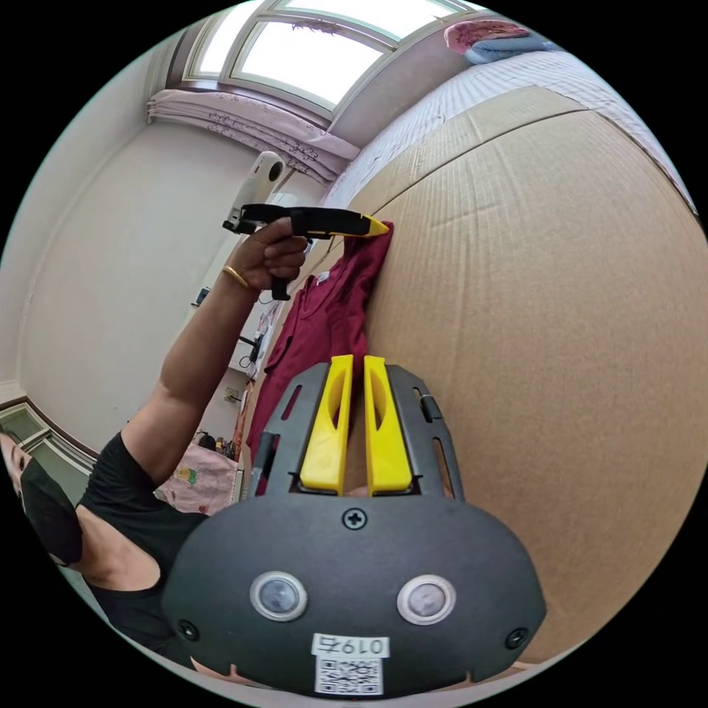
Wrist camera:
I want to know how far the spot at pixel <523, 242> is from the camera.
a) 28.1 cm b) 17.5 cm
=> b)
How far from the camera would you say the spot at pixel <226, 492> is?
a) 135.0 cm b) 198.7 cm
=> b)
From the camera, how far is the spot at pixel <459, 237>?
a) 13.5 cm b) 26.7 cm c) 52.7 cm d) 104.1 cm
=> b)
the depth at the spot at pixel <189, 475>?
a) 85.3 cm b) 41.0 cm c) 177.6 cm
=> c)
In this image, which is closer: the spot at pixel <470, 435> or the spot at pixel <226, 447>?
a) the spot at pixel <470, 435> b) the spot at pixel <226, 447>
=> a)
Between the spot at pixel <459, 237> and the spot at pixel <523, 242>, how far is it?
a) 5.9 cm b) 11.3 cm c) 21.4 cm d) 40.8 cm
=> b)
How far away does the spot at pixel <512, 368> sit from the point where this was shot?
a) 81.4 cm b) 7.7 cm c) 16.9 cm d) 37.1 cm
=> c)
